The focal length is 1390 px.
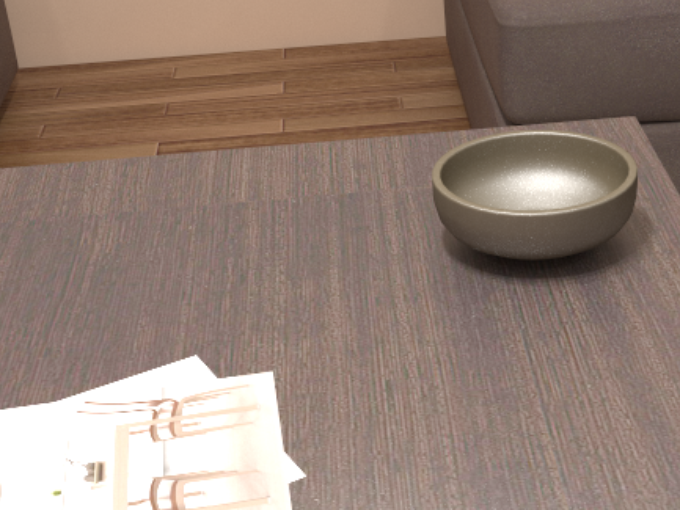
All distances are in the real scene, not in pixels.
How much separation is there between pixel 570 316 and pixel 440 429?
8.9 inches

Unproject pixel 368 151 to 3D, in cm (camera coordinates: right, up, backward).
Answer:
(4, 13, -177)

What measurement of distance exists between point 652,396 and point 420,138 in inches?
25.9

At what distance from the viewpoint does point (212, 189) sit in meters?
1.70

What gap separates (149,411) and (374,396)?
0.65 feet

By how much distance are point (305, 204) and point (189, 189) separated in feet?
0.51

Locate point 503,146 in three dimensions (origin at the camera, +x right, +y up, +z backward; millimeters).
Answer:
(184, 122, -1572)

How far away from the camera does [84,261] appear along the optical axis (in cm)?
156

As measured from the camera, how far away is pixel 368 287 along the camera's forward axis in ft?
4.75

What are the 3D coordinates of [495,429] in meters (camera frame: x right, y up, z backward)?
(0.13, -0.15, -1.20)

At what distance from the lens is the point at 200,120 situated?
11.3 feet

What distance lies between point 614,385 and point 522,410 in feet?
0.30

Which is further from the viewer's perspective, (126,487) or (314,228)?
(314,228)

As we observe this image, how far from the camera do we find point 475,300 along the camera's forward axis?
4.60 feet

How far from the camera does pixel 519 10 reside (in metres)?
2.34

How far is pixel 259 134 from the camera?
3.35m

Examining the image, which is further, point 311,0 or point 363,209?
point 311,0

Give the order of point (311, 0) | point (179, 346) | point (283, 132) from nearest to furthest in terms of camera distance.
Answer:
point (179, 346)
point (283, 132)
point (311, 0)

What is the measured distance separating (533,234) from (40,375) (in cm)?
49

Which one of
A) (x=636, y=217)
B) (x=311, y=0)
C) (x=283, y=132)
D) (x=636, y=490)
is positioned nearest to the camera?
(x=636, y=490)

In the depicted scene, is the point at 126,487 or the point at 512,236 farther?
the point at 512,236

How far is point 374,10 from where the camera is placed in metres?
3.84

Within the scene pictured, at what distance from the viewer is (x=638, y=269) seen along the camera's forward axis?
1.43 metres
